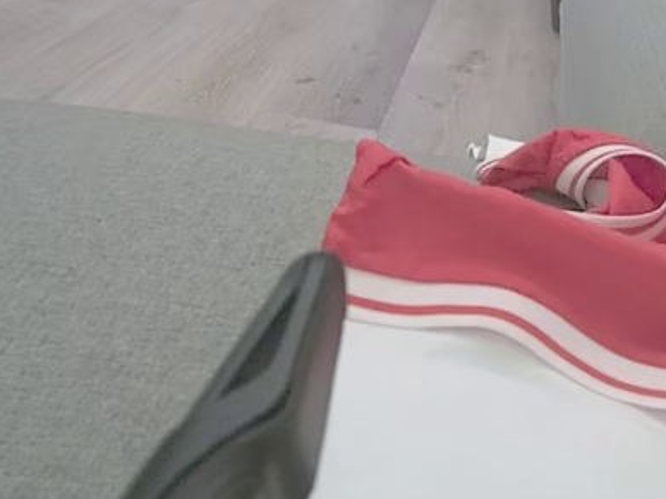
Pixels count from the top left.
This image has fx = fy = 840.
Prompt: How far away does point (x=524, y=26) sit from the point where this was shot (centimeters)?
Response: 174.4

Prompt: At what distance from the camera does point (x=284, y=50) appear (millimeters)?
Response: 1497

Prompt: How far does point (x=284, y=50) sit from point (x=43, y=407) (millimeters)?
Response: 1306

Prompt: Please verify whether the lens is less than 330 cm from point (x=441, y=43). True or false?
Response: true

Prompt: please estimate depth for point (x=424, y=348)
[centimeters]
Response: 26.6

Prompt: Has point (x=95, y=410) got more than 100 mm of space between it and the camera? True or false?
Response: true

